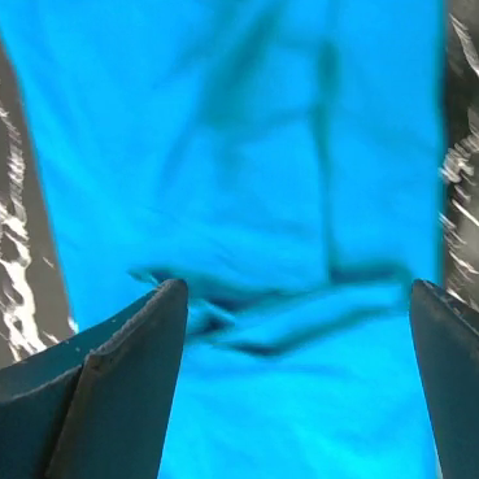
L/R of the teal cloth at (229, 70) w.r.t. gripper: left
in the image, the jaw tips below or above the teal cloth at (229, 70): below
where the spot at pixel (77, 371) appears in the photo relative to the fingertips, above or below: below
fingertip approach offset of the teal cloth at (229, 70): 143 millimeters
